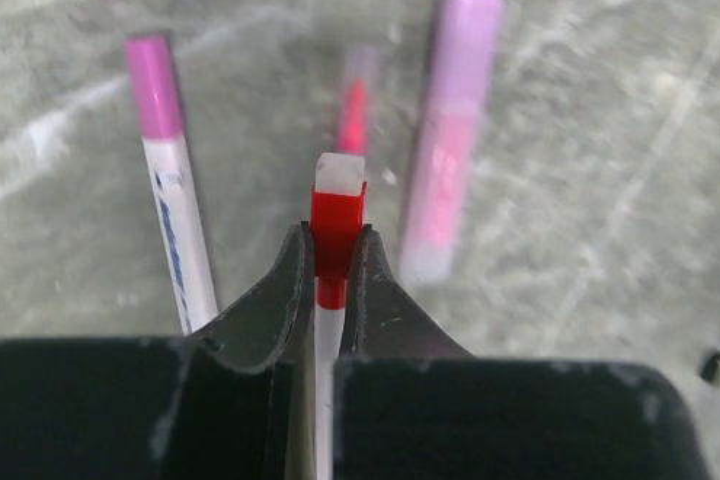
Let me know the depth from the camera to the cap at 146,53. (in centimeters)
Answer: 16.9 centimeters
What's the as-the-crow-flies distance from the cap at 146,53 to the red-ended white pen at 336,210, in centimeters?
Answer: 8.0 centimeters
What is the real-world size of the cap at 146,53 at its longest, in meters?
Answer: 0.031 meters
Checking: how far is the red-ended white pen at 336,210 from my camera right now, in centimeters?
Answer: 13.8 centimeters
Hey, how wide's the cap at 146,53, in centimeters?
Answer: 1.3 centimeters
